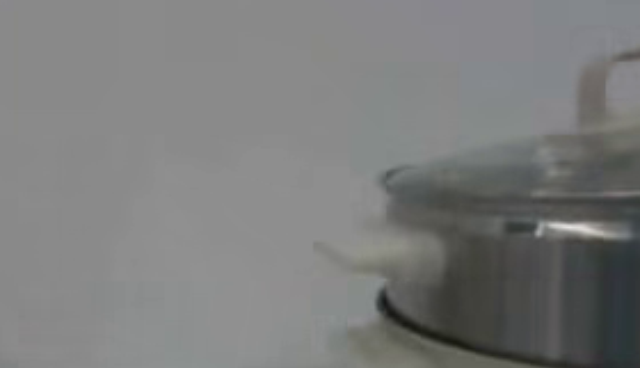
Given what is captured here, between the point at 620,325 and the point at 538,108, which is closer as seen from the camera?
the point at 620,325

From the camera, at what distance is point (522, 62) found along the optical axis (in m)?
0.775

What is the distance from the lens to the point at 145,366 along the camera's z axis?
0.717 m

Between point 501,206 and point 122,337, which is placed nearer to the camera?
point 501,206

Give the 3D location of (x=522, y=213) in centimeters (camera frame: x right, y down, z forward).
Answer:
(8.5, 1.4, 34.8)

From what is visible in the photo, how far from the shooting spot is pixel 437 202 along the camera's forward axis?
385 millimetres

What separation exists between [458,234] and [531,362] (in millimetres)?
66

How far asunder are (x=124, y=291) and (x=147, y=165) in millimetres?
125

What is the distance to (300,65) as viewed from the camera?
2.416ft

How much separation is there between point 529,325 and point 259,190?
41.7 cm

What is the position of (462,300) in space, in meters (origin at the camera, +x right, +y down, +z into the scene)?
(0.066, 0.056, 0.374)

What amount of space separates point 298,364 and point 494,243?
1.408ft

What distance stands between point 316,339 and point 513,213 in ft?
1.414

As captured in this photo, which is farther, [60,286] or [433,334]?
[60,286]

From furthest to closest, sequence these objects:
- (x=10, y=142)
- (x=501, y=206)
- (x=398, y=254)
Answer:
(x=10, y=142)
(x=398, y=254)
(x=501, y=206)

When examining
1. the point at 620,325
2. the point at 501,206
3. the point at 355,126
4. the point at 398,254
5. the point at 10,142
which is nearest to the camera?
the point at 620,325

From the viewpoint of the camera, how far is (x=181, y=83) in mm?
715

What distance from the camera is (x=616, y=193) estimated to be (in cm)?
33.1

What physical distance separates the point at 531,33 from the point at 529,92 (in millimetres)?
55

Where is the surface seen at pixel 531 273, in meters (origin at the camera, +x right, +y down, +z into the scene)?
(0.089, 0.040, 0.347)

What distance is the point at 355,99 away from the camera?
0.748 metres

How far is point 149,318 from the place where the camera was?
0.718m

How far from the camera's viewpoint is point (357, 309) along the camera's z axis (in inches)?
29.76
